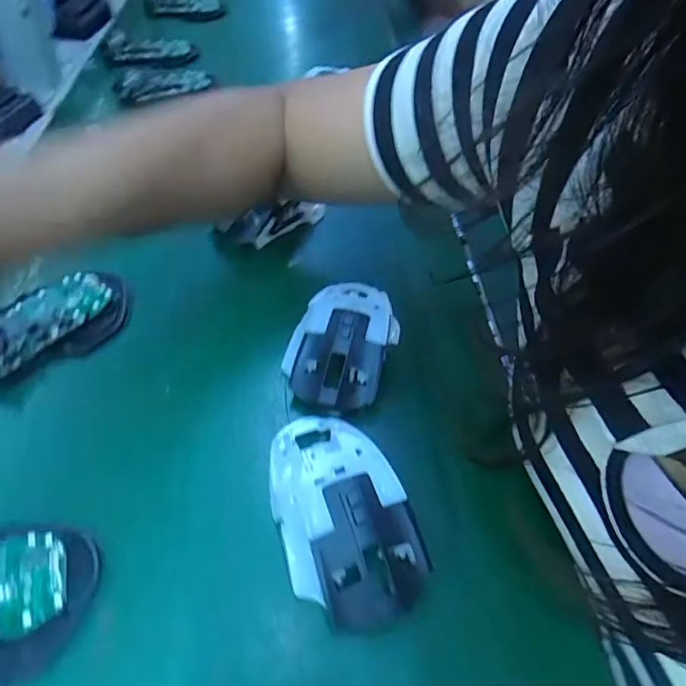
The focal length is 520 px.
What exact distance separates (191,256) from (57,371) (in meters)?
0.128

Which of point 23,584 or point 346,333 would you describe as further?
point 346,333

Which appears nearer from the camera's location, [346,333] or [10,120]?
[346,333]

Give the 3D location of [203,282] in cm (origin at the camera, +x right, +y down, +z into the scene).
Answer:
(-11.0, -4.7, 40.7)

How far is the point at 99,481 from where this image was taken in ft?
1.163

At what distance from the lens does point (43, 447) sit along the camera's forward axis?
34.5cm

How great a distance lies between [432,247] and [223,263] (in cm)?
16.7

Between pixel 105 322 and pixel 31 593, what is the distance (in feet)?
0.595

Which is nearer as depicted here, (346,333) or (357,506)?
(357,506)

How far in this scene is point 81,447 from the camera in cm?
35.5

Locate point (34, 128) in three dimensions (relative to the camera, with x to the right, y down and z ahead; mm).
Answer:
(-326, -227, 549)

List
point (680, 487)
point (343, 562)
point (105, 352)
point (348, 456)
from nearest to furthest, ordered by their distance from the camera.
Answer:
point (680, 487), point (343, 562), point (348, 456), point (105, 352)

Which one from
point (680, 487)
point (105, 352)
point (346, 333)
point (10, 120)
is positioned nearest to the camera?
point (680, 487)

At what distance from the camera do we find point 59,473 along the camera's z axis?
348mm

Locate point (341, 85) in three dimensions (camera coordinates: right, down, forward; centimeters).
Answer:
(-0.1, -17.0, 34.3)

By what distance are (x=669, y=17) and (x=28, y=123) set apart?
579mm

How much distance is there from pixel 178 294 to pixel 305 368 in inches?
5.18

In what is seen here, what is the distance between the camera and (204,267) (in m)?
0.411

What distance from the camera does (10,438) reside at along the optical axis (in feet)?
1.113

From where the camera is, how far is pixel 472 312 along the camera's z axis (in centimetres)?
36.7

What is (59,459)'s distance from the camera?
34.9cm

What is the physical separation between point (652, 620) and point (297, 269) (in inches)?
13.12

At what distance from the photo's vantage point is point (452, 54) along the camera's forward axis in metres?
0.252
